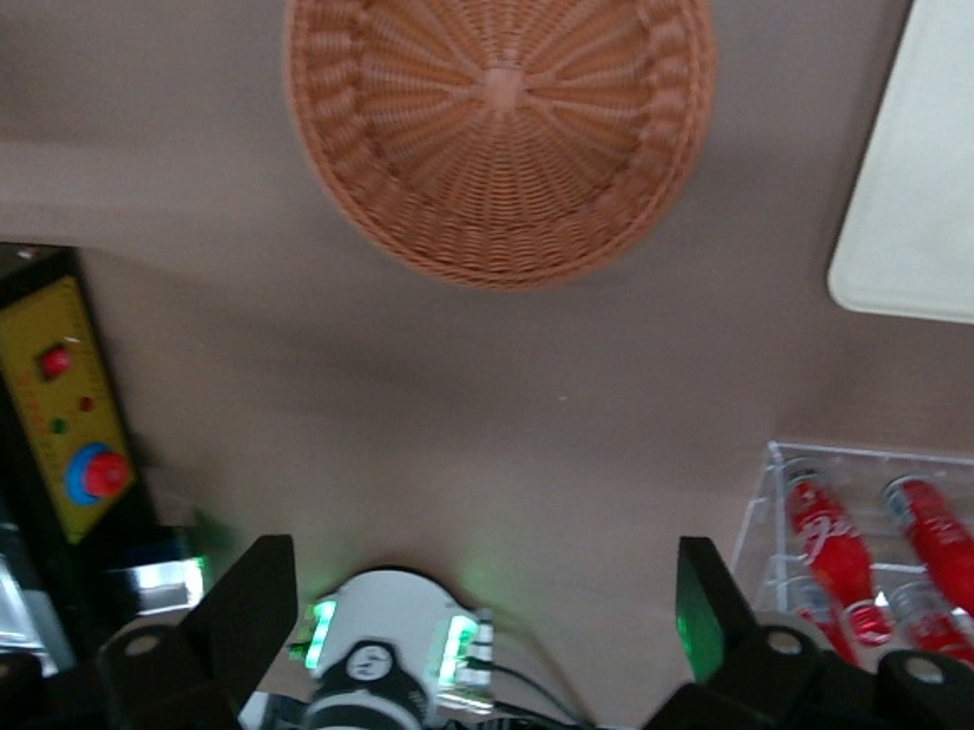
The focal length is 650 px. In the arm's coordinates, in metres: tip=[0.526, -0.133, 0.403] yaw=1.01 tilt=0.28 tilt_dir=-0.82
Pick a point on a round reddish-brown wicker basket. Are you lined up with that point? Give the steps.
Round reddish-brown wicker basket: at (497, 96)
Spot straight below the gripper: (557, 194)
Offset right in the image ≈ -0.045 m
Offset up in the image ≈ 0.075 m
Image right, in the arm's axes = (cos(yaw), sin(yaw)) = (cos(1.01), sin(1.01)) = (0.532, 0.847)
Image up, in the arm's axes = (-sin(yaw), cos(yaw)) = (-0.847, 0.532)
Move = offset right * image right + offset up * image up = -0.045 * (0.532, 0.847) + 0.075 * (-0.847, 0.532) = (-0.087, 0.002) m
Goal = tip + move = (0.526, -0.133) + (-0.087, 0.002) = (0.439, -0.131) m
Distance to move = sqrt((-0.087)^2 + 0.002^2) = 0.087 m
Lined up (within 0.02 m)? 0.087 >= 0.02, so no
